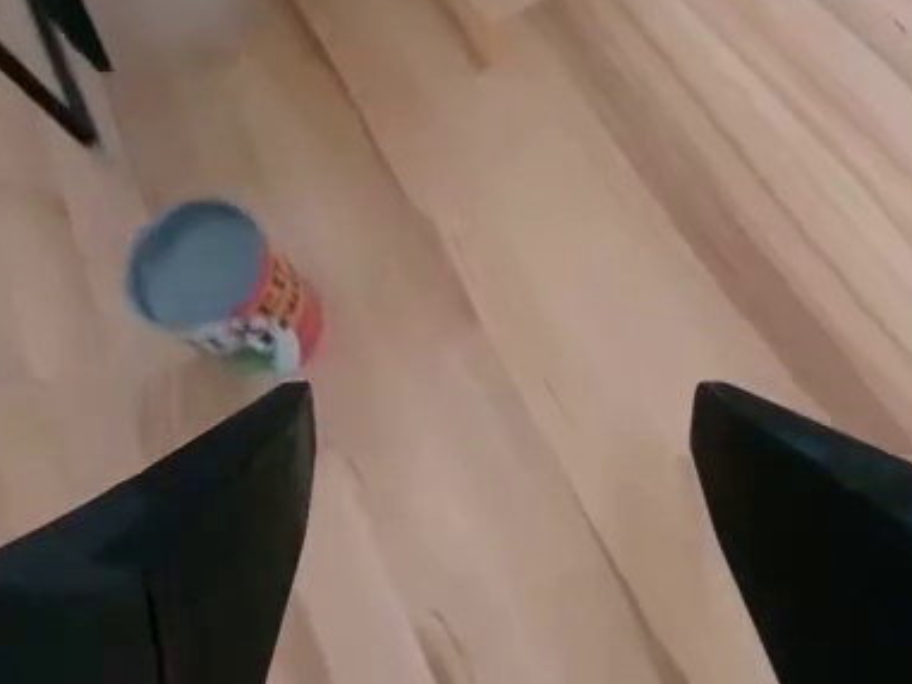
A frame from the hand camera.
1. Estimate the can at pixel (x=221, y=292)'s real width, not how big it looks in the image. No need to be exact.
My estimate is 6 centimeters.
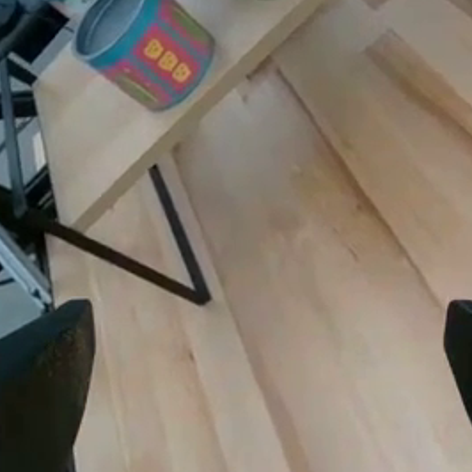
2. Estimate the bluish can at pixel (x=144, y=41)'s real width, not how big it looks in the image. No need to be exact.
My estimate is 8 centimeters.
